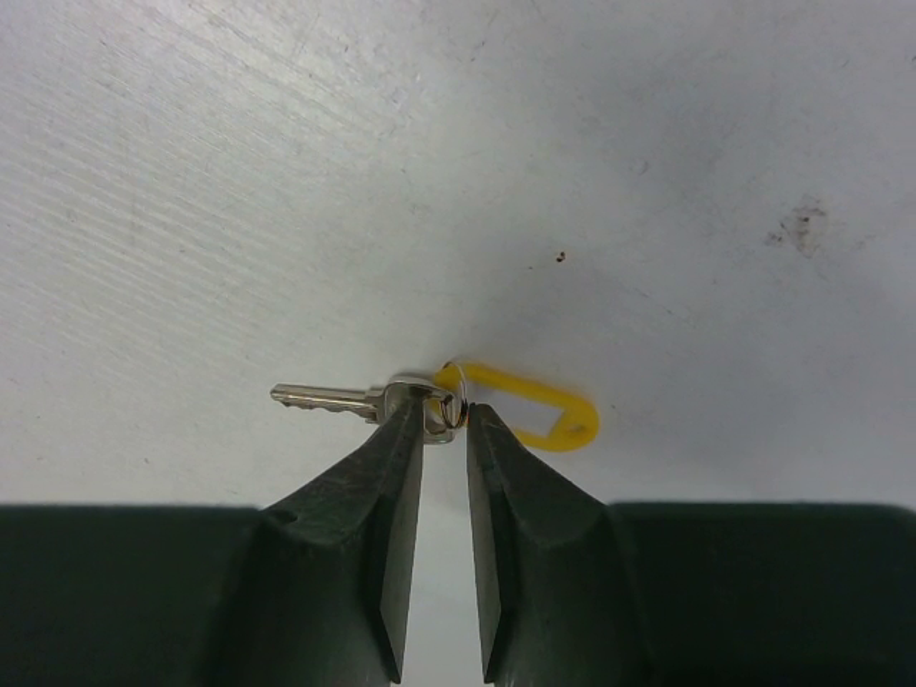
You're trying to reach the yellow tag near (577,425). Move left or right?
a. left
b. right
b
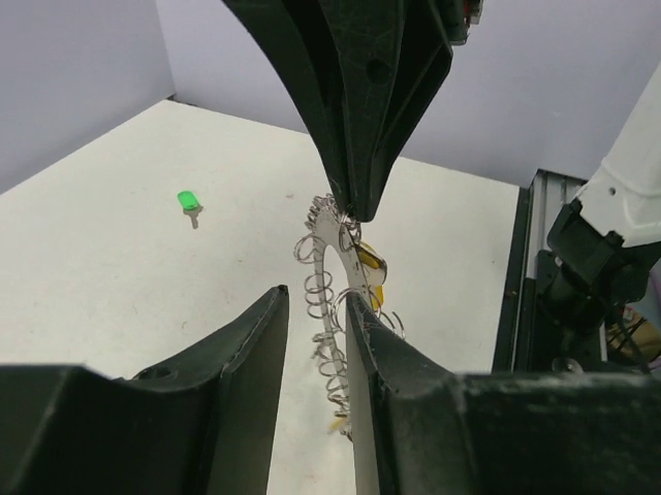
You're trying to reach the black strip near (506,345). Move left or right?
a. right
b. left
a
